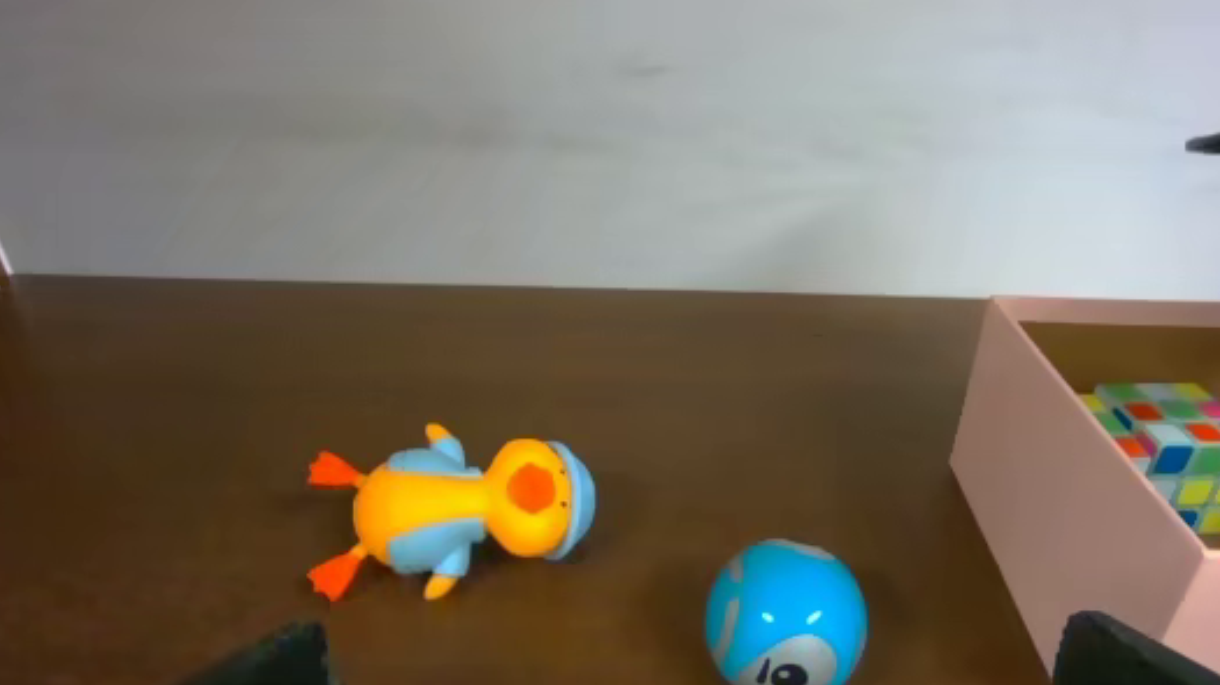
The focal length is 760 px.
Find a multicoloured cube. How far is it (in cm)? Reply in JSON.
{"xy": [1190, 444], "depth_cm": 33.8}
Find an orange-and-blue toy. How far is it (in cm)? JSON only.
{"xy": [431, 505], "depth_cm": 31.2}
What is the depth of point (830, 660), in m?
0.26
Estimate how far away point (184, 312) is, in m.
0.56
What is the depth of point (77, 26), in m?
0.52
